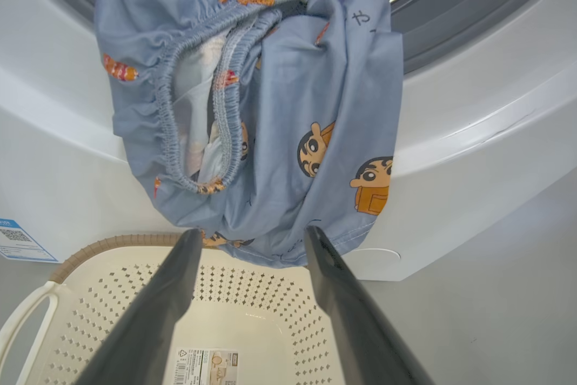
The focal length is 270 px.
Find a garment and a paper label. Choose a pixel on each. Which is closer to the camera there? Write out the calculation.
Garment: at (293, 108), depth ≈ 16.7 cm
Paper label: at (207, 366), depth ≈ 33.4 cm
Depths: 16.7 < 33.4
Closer to the camera: garment
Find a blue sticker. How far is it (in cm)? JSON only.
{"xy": [0, 231], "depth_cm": 28.3}
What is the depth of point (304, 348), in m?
0.32
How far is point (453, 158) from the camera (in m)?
0.22
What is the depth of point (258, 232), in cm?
20.5
